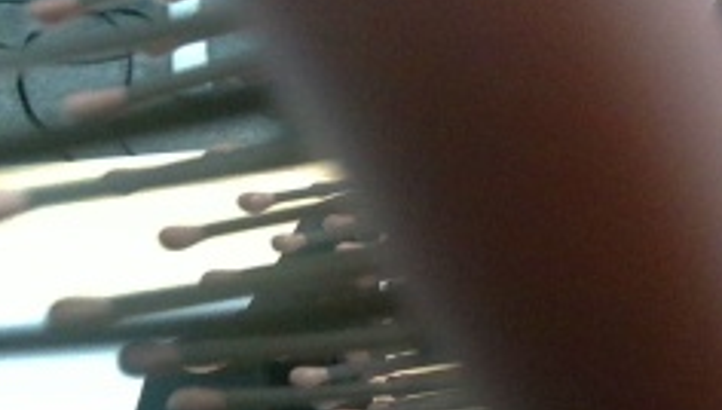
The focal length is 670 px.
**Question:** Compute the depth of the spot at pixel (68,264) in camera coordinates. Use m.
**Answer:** Approximately 0.264 m.

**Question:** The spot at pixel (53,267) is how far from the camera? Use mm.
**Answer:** Approximately 263 mm.

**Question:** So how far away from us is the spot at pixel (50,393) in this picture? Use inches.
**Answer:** That's 8.6 in.

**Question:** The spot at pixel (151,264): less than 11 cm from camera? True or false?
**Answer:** False.

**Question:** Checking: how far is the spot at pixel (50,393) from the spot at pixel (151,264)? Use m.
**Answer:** Looks like 0.064 m.

